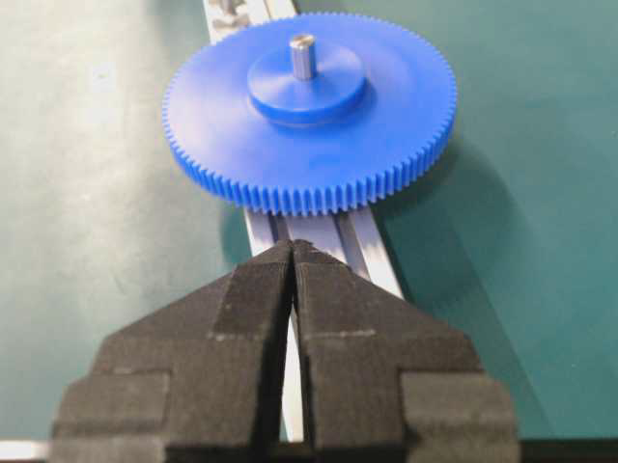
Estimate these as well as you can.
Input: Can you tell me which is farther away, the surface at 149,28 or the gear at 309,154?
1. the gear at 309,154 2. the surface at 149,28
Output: 2
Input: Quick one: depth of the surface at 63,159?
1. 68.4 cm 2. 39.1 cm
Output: 2
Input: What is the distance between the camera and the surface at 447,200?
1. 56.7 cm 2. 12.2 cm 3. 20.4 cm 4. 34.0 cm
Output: 4
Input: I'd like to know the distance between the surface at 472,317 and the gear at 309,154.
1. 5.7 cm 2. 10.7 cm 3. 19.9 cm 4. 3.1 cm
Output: 2
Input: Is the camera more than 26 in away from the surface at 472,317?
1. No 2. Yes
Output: 1
